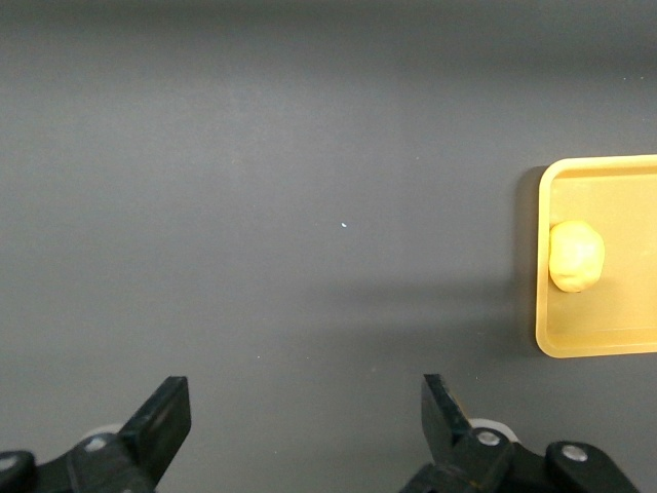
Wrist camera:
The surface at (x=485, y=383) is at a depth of 22.1in.
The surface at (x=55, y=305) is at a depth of 20.8in.
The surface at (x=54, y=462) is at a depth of 4.2in.
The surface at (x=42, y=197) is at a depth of 20.0in.
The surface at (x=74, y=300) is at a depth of 20.8in.
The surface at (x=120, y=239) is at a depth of 20.5in.
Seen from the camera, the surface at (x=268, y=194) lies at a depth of 20.4in.
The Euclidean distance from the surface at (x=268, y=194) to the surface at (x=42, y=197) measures 11.5in.
